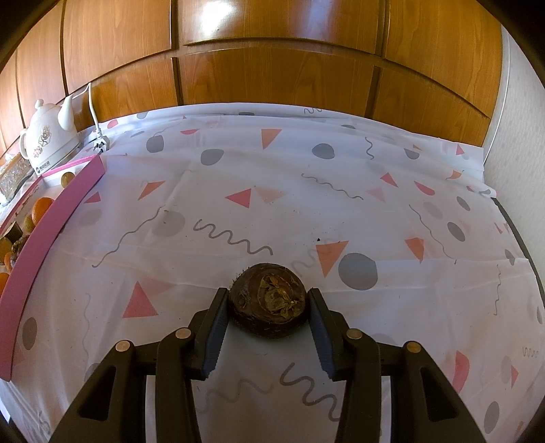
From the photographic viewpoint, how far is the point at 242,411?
0.256 feet

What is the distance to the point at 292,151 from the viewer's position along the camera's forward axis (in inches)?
9.70

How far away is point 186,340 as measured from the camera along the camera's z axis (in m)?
0.071

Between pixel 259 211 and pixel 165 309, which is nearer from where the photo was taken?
pixel 165 309

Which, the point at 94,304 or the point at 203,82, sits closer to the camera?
the point at 94,304

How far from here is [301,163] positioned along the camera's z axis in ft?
0.759

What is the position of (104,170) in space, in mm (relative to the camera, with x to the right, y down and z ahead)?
(-230, -93, 217)

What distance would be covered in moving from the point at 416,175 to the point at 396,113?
0.195m

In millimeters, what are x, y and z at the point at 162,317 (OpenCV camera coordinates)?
(-65, 49, 109)

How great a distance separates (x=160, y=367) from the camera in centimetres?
5.5

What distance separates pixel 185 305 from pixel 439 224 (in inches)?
10.22

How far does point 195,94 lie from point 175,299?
1.319ft

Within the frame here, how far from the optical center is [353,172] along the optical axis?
226 millimetres

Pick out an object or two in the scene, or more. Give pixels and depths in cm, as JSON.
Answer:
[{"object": "counter", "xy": [340, 190], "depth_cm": 20.2}]

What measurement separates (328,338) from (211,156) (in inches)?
9.01

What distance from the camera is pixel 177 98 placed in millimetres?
337

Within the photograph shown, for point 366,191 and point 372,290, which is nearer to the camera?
point 372,290

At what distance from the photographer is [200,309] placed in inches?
4.58
